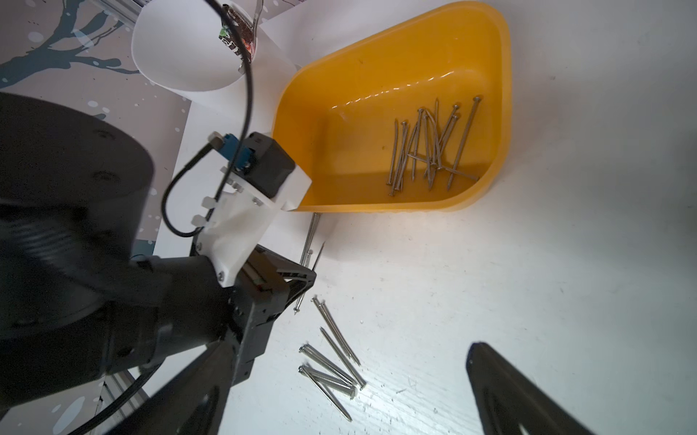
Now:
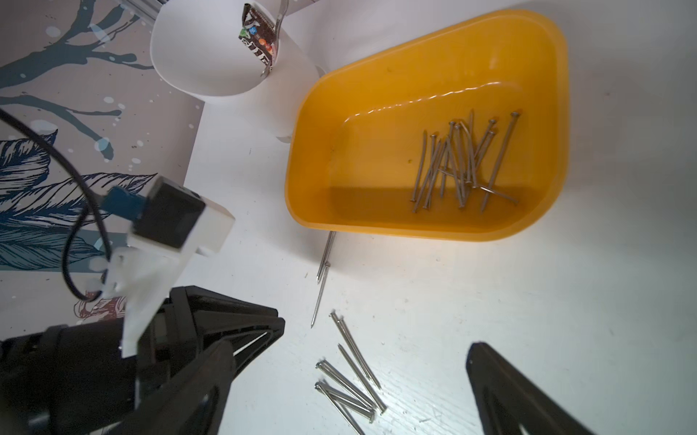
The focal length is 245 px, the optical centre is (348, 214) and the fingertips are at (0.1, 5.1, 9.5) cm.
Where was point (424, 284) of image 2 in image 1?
[399, 262]
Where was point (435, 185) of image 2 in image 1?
[406, 168]
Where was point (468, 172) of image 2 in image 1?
[434, 157]
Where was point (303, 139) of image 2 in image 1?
[283, 130]
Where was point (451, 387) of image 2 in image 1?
[424, 357]
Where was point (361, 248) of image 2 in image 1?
[340, 235]
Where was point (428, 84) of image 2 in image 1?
[397, 75]
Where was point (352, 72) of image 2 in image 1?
[328, 64]
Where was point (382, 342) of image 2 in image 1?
[361, 321]
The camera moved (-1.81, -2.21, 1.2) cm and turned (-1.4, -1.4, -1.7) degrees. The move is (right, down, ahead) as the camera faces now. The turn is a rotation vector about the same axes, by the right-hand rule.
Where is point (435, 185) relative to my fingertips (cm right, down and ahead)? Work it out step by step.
Same point in image 1: (406, 168)
Lens distortion: small, but non-square pixels can throw off triangulation
Depth by eye ≈ 24.9 cm
Right of the camera ≈ 8.8 cm
Down from the camera ≈ -2.8 cm
Offset = (right, down, depth) - fingertips = (8.8, -2.8, 24.9) - (0.1, 5.1, 9.5) = (8.7, -7.9, 15.4) cm
Is that point where the fingertips would close? no
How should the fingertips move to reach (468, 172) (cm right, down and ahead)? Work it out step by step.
Same point in image 1: (434, 157)
Lens distortion: small
Corrected for the turn = (434, 157) rotated by (1.4, 1.4, 1.7) degrees = (443, 153)
Parallax in x = 443 - 468 = -25 px
Pixels from centre = 443 - 348 = 95 px
Depth = (focal length * move right - pixels from centre * move ahead) / parallax = (245 * (-1.81) - 95 * 1.2) / (-25) = (-443.45 - 114) / (-25) = -557.45 / (-25) = 22.3 cm
Right of the camera ≈ 10.9 cm
Down from the camera ≈ -3.6 cm
Offset = (right, down, depth) - fingertips = (10.9, -3.6, 22.3) - (0.1, 5.1, 9.5) = (10.8, -8.7, 12.8) cm
Is that point where the fingertips would close? no
